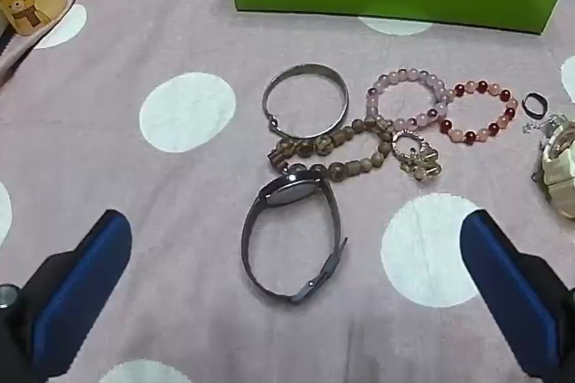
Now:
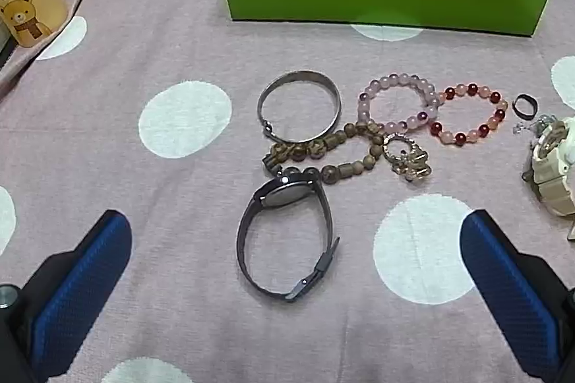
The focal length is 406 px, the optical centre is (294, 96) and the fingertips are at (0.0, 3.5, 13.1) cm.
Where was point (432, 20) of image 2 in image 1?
[442, 14]
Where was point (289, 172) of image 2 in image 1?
[295, 169]
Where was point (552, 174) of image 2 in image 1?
[563, 175]
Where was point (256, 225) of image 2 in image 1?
[260, 223]
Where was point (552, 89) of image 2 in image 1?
[562, 89]
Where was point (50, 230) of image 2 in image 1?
[47, 227]
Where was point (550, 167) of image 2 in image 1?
[561, 168]
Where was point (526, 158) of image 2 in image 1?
[536, 158]
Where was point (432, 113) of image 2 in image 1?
[442, 110]
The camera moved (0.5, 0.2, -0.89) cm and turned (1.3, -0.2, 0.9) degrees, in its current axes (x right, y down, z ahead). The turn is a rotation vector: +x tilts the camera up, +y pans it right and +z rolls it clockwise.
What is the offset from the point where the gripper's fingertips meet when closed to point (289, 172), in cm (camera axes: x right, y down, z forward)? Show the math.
Match in image 1: (295, 169)
Lens distortion: small
Corrected for the turn = (295, 169) rotated by (-1.3, 0.2, -0.9) degrees = (298, 179)
Shift in x = 298 - 289 = 9 px, too small to triangulate
Depth ~ 24.8 cm
Right of the camera = (x - centre x) * depth / focal length = (289 - 294) * 24.8 / 406 = -0.3 cm
Down from the camera = (y - centre y) * depth / focal length = (172 - 96) * 24.8 / 406 = 4.6 cm
From the fingertips = (right, down, depth) - fingertips = (-0.3, 4.6, 24.8) - (0.0, 3.5, 13.1) = (-0.3, 1.1, 11.7) cm
Between the fingers? no
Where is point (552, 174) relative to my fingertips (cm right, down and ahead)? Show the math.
Match in image 1: (563, 175)
Lens distortion: too large to triangulate
Depth ~ 20.7 cm
Right of the camera ~ 15.7 cm
Down from the camera ~ 4.7 cm
From the fingertips = (right, down, depth) - fingertips = (15.7, 4.7, 20.7) - (0.0, 3.5, 13.1) = (15.7, 1.2, 7.6) cm
Between the fingers? no
